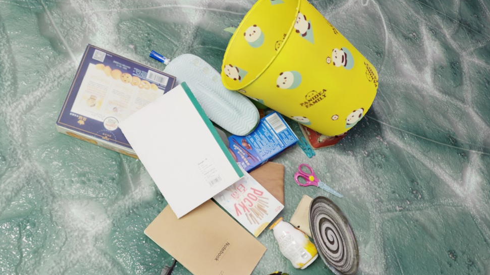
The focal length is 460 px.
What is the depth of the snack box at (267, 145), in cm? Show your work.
Edges: (236, 160), (291, 129)
True size parallel to the image plane ≈ 13.6 cm
Size in the image = sqrt((291 - 236)^2 + (160 - 129)^2) = 63 px
Distance from the camera = focal length * true size / size in the image = 460 * 13.6 / 63 = 99.3 cm
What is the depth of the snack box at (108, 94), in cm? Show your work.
Edges: (84, 51), (174, 87)
True size parallel to the image plane ≈ 18.7 cm
Size in the image = sqrt((174 - 84)^2 + (87 - 51)^2) = 97 px
Distance from the camera = focal length * true size / size in the image = 460 * 18.7 / 97 = 88.7 cm
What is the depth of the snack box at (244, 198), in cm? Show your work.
Edges: (227, 187), (269, 224)
True size parallel to the image plane ≈ 11.2 cm
Size in the image = sqrt((269 - 227)^2 + (224 - 187)^2) = 56 px
Distance from the camera = focal length * true size / size in the image = 460 * 11.2 / 56 = 92.0 cm
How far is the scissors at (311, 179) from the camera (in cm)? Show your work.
Edges: (302, 163), (339, 197)
True size parallel to the image plane ≈ 11.7 cm
Size in the image = sqrt((339 - 302)^2 + (197 - 163)^2) = 50 px
Distance from the camera = focal length * true size / size in the image = 460 * 11.7 / 50 = 107.6 cm
